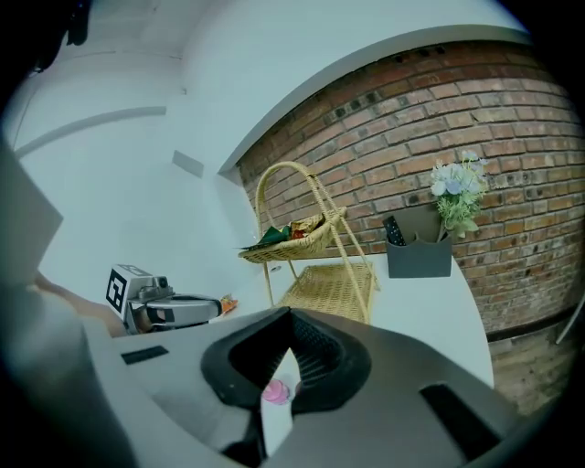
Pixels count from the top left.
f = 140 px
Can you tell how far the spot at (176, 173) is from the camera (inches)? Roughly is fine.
The depth is 27 inches.
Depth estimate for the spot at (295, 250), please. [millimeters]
175 millimeters from the camera.
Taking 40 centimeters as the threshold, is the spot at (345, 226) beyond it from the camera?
no
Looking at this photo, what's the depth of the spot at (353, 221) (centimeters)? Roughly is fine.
58 centimeters or so.
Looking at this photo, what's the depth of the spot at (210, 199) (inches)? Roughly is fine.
It's about 31 inches away.
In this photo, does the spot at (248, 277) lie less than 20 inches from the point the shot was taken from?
no
